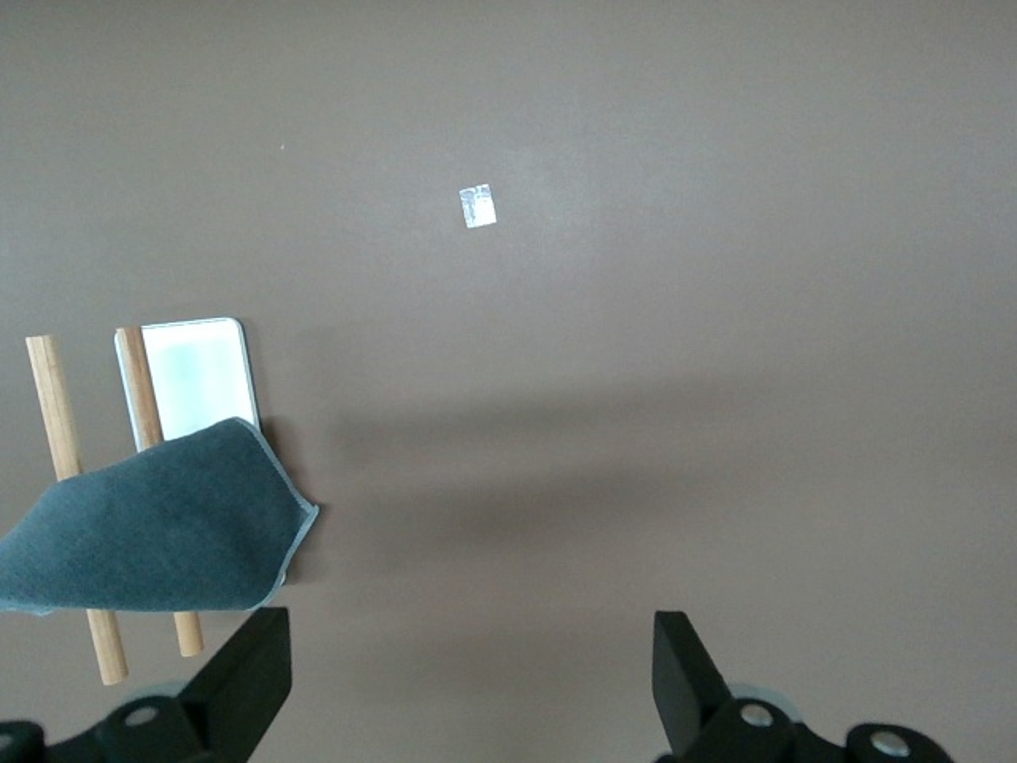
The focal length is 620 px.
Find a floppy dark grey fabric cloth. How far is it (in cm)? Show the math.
Position in the image: (196, 523)
Edges: (21, 521), (317, 511)
Size in pixels = sqrt((317 - 21)**2 + (521 - 511)**2) = 296 px
True size ~ 20.5 cm
Distance from the camera = focal length * true size / size in pixels = 620 * 20.5 / 296 = 42.9 cm
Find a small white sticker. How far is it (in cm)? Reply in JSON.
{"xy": [479, 205], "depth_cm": 48.4}
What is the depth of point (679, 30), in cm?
46.0
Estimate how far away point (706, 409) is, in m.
0.507
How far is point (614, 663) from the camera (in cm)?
54.7
